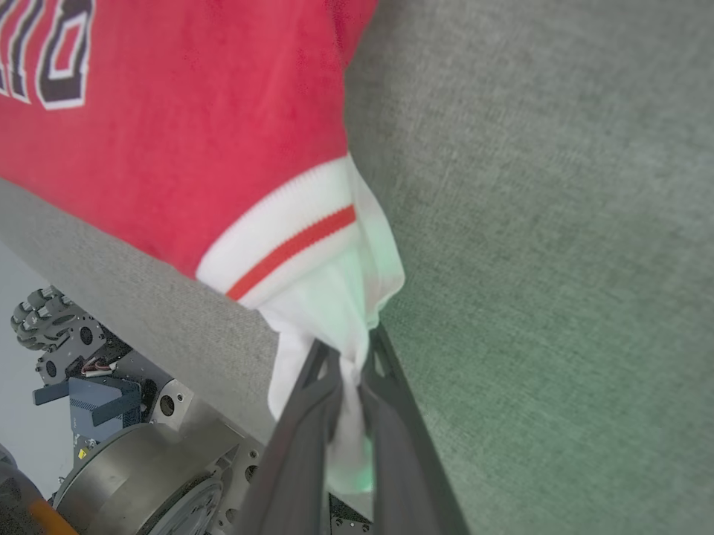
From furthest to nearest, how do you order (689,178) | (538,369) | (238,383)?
1. (238,383)
2. (538,369)
3. (689,178)

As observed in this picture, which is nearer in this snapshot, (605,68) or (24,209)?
(605,68)

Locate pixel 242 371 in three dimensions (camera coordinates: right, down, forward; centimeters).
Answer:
(-5.1, 4.6, 16.1)

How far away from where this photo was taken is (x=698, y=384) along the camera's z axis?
0.320ft

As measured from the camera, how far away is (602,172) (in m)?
0.10

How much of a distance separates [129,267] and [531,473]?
0.606 feet

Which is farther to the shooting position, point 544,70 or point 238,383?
point 238,383

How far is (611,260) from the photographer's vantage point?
0.10 metres

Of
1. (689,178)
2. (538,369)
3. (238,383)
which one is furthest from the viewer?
(238,383)

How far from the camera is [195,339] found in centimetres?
16.8

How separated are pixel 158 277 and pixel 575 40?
0.574ft

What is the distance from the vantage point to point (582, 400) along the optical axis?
0.11m

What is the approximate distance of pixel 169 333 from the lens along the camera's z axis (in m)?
0.17

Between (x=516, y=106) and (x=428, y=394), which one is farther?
(x=428, y=394)

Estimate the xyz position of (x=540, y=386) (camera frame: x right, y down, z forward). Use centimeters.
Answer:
(5.5, 3.6, 11.3)

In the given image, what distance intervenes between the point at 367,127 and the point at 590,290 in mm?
79

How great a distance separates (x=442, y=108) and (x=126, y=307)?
0.565 feet

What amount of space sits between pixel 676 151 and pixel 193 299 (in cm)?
17.2

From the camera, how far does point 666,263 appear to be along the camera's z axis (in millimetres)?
95

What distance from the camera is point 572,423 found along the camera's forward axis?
0.367ft

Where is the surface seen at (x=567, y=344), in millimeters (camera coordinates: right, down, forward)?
(60, 22, 108)

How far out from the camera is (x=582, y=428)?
111 mm

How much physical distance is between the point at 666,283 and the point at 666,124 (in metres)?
0.04
